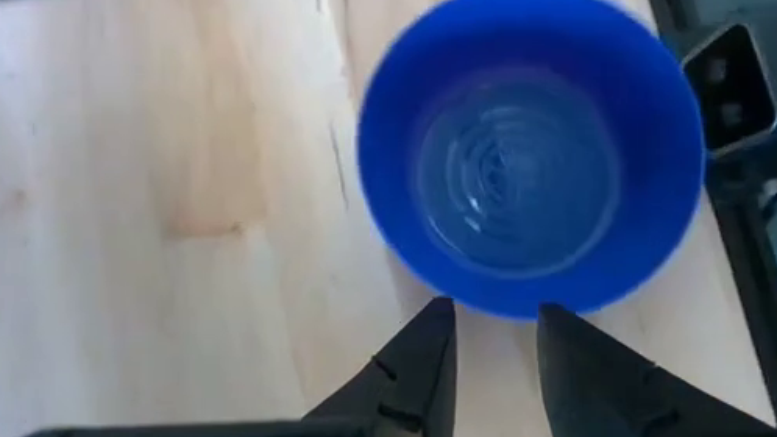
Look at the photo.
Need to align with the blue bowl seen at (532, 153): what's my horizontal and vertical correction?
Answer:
Right: 2.2 centimetres and up: 1.4 centimetres
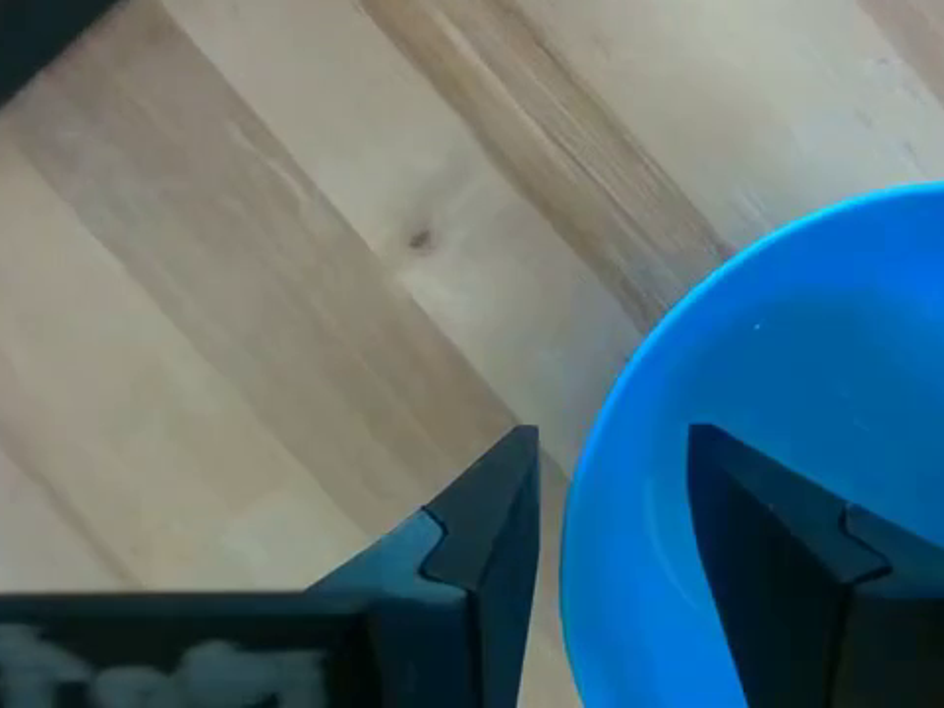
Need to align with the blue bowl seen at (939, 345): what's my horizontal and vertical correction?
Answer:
Right: 6.7 centimetres and up: 1.0 centimetres
